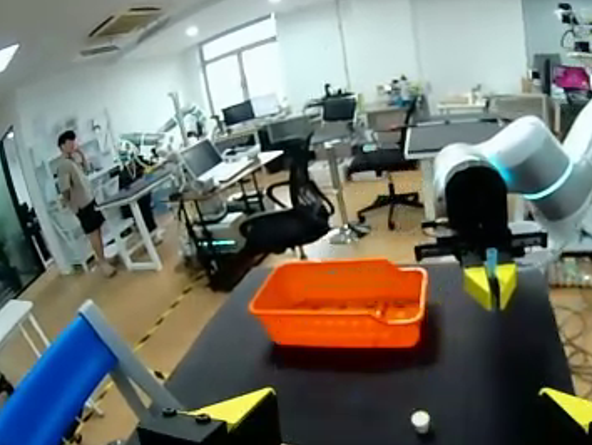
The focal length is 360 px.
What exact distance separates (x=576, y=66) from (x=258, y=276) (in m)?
5.126

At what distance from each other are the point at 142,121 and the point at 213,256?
3625 mm

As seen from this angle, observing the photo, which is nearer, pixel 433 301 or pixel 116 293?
pixel 433 301

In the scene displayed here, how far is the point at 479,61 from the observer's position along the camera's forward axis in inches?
162.97

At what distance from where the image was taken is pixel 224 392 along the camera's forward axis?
54.7cm

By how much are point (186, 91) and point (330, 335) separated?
252.02 inches

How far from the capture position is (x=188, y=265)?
10.132ft

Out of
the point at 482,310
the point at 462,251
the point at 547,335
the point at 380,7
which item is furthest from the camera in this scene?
the point at 380,7

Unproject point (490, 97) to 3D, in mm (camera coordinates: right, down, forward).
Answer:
(2299, -1648, 3774)

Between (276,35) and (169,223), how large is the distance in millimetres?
3321

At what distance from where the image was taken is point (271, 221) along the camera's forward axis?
172.1cm

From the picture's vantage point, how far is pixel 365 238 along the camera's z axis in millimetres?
2603

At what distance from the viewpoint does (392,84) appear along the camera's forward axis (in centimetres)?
378.6

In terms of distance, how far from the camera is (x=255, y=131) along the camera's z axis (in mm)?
5492

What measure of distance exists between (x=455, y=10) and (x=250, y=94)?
11.937 ft

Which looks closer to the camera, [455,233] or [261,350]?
[455,233]

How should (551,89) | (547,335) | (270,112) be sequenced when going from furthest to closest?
(270,112) > (551,89) > (547,335)

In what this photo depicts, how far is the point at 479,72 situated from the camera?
419.8 cm

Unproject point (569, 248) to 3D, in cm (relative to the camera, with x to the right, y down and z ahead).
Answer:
(155.8, 11.7, 160.8)

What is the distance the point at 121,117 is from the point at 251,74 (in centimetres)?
237.4

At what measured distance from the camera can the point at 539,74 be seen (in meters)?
3.808

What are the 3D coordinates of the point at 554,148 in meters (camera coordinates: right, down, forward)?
(0.332, -0.112, 0.375)
